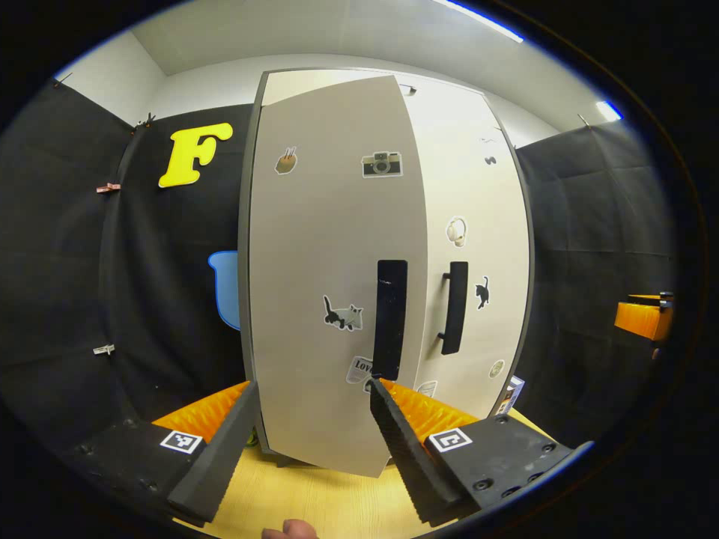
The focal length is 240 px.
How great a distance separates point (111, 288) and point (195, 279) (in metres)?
0.38

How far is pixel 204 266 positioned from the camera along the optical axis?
66.2 cm

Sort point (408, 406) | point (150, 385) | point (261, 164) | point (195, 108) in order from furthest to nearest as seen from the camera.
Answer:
point (195, 108) → point (150, 385) → point (261, 164) → point (408, 406)

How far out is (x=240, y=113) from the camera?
2.242 ft

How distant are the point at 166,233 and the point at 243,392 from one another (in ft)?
2.66

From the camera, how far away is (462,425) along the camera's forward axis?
0.08 metres

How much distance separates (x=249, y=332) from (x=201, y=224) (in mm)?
552

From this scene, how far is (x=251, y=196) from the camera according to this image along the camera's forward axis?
329 mm

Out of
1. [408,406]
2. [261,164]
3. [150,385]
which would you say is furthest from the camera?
[150,385]

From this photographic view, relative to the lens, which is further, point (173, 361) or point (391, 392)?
point (173, 361)

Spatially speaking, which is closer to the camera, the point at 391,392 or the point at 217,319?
the point at 391,392

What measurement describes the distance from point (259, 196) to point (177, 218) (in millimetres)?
568

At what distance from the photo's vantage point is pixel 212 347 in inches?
26.19

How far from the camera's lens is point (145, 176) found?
1.887 ft

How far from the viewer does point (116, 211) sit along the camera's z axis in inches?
20.55

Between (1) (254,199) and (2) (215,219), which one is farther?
(2) (215,219)

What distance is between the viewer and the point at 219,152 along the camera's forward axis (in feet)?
2.19

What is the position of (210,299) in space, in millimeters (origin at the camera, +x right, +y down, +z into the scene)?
(-482, 115, 668)

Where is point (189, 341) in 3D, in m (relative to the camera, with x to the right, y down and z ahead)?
(-0.575, 0.291, 0.640)

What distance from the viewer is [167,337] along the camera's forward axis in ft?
2.01

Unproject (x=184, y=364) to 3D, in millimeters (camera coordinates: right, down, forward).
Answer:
(-614, 399, 630)

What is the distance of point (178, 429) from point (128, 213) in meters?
0.97

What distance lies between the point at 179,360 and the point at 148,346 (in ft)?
0.46
